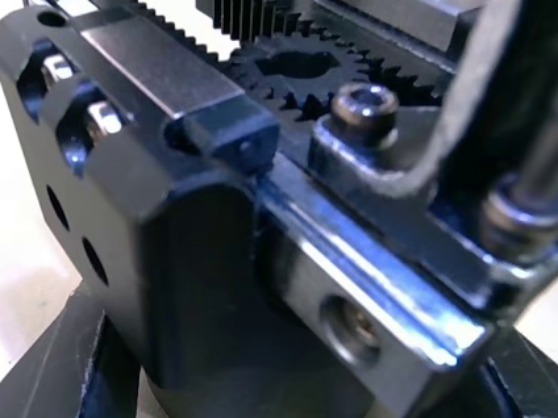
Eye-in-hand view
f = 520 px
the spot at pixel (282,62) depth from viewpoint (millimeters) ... 66
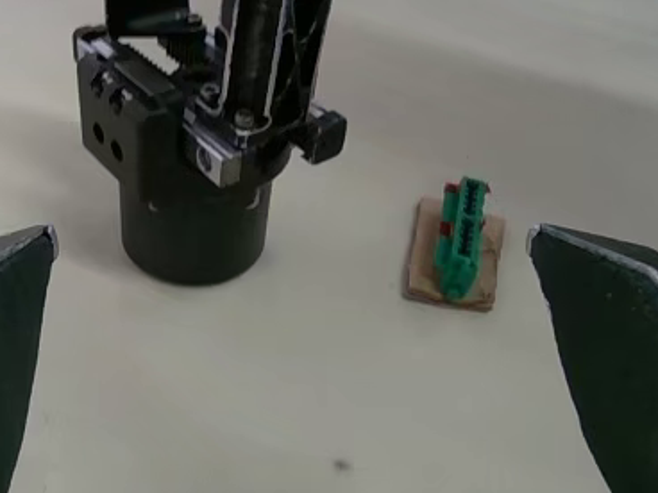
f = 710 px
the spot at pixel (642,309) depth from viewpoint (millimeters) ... 81
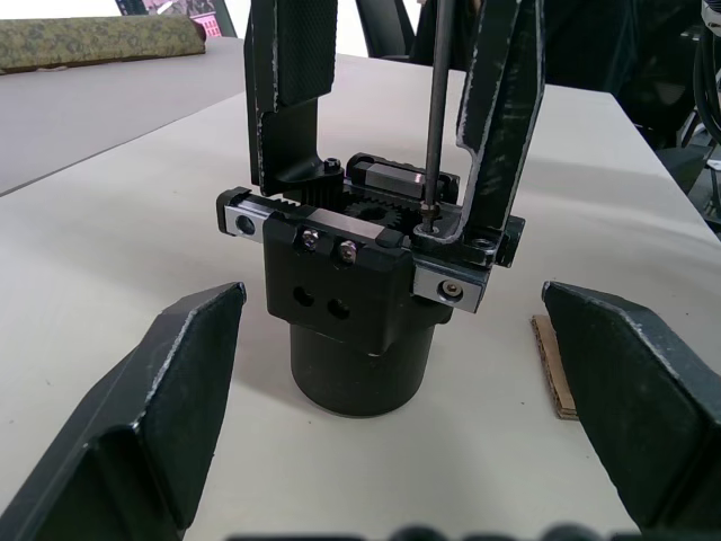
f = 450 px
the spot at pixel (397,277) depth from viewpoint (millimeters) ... 100
